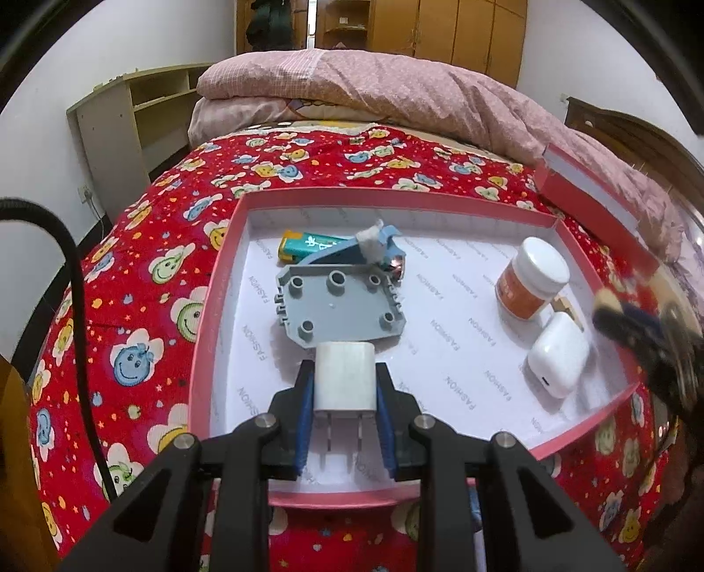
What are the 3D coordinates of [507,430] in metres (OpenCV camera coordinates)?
(0.091, 0.071, 0.115)

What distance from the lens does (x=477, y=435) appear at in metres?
0.11

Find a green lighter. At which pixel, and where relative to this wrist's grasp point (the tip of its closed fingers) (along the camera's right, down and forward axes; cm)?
[307,244], offset (-2.0, -6.9, 3.2)

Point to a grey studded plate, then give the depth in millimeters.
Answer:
[340, 309], 137 millimeters

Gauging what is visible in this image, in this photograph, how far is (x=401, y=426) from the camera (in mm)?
75

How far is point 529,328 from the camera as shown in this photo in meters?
0.15

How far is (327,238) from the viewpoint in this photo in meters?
0.17

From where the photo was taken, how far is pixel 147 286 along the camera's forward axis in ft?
0.49

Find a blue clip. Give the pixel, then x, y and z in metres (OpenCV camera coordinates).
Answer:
(369, 248), at (0.016, -0.028, 0.144)

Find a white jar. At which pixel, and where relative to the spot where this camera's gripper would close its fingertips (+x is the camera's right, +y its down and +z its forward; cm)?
(532,277), offset (11.5, -4.8, 0.1)

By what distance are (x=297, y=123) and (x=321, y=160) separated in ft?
1.03

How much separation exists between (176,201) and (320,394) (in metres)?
0.25

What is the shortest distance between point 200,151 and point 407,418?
19.12 inches

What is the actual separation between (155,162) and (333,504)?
1.91 meters

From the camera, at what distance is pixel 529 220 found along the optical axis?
193 millimetres

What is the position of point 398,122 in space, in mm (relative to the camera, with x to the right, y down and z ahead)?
(139, -429, 535)

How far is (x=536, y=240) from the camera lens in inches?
5.52

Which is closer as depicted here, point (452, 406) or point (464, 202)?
point (452, 406)

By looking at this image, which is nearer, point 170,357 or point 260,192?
point 170,357

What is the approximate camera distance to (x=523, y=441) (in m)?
0.11

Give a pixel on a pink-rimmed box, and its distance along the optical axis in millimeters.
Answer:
(212, 309), 117 millimeters

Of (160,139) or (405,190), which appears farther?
(160,139)

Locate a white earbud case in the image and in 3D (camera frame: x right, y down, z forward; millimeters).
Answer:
(557, 361), at (128, 36, 118)
